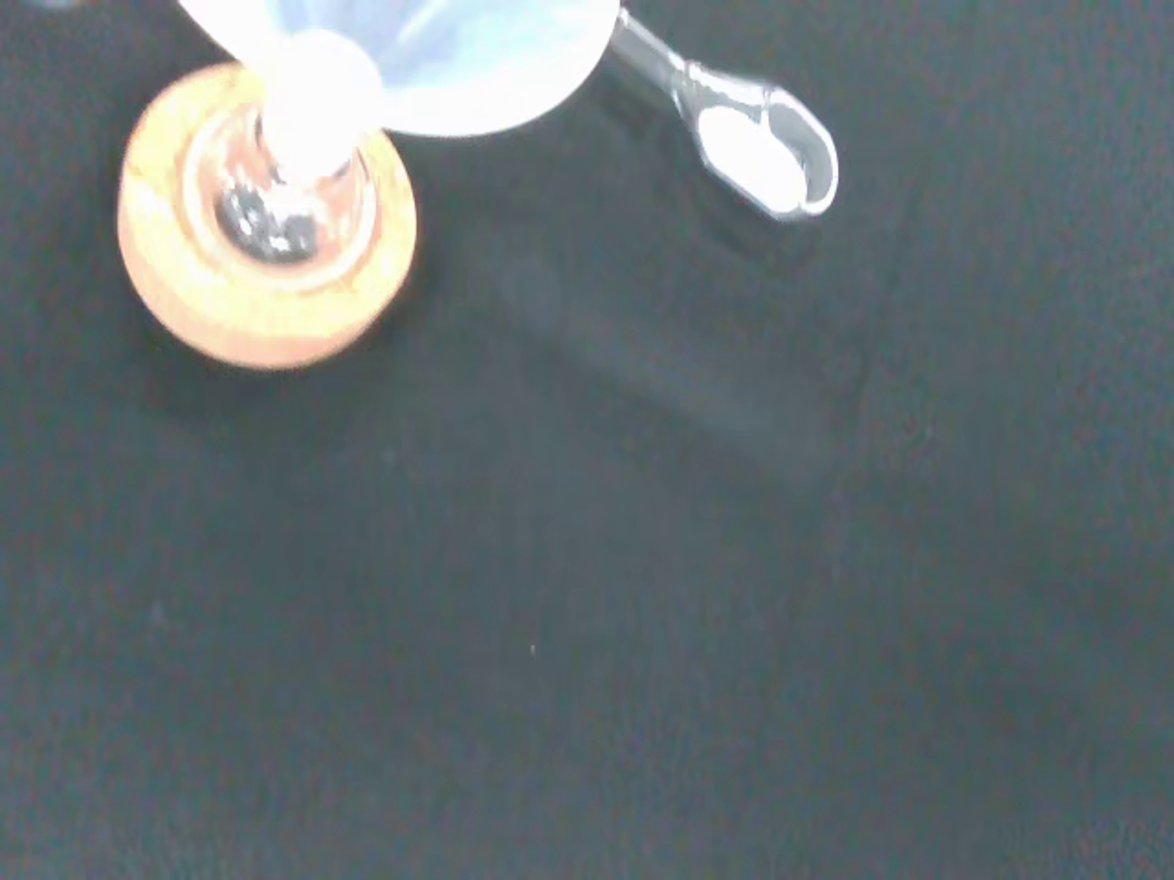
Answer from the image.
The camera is 331 millimeters above the tabletop.
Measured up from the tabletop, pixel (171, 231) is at 30 millimeters.
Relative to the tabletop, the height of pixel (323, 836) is 0 millimeters.
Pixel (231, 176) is 36 millimeters above the tabletop.
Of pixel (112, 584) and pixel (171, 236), pixel (171, 236) is higher.
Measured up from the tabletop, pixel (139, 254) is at 25 millimeters.
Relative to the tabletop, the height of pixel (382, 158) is 30 millimeters.
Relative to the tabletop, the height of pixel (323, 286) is 30 millimeters.
